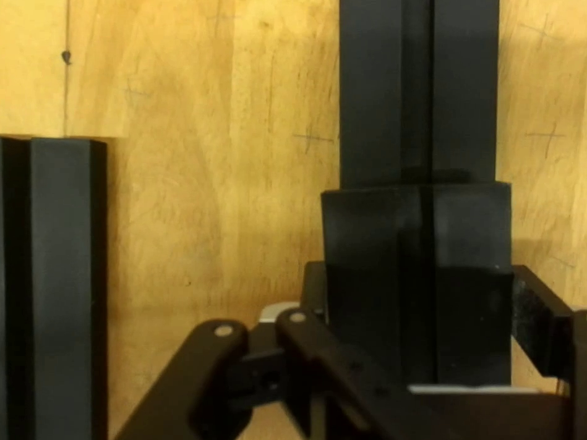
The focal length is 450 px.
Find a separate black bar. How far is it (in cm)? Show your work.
Location: (464, 19)
Edge pixels: (434, 90), (496, 91)
Size in pixels = sqrt((496 - 434)^2 + (91 - 90)^2) = 62 px
True size ≈ 2.3 cm
Distance = focal length * true size / size in pixels = 450 * 2.3 / 62 = 16.7 cm
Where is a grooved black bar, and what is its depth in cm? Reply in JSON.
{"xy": [68, 159], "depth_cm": 19.4}
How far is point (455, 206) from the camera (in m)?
0.151
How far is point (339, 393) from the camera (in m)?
0.090
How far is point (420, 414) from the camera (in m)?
0.075
